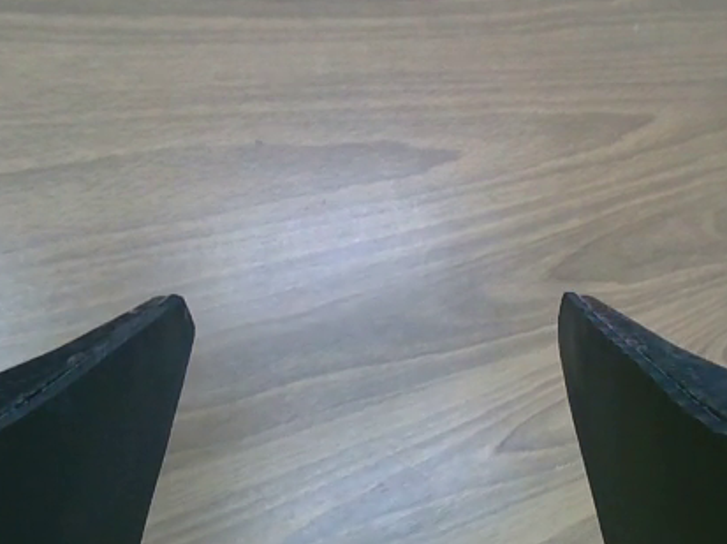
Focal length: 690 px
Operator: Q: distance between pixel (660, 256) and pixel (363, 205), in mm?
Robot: 172 mm
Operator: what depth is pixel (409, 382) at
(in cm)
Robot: 28.2 cm
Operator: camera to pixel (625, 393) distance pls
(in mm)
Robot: 106 mm
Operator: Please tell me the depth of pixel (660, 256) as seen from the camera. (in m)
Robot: 0.353 m
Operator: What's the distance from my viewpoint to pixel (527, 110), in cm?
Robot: 32.7 cm
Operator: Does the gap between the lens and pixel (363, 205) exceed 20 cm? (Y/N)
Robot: Y
